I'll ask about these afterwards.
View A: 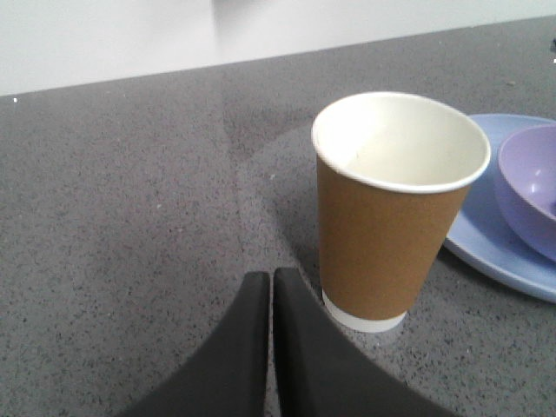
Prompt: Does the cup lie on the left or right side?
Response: Right.

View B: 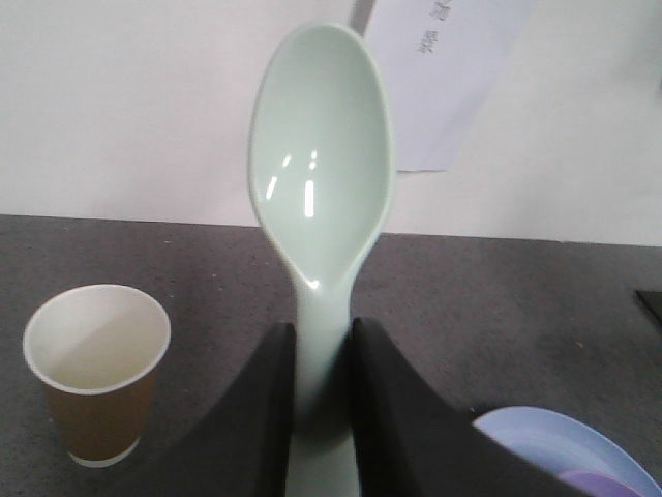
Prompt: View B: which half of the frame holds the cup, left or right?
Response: Left.

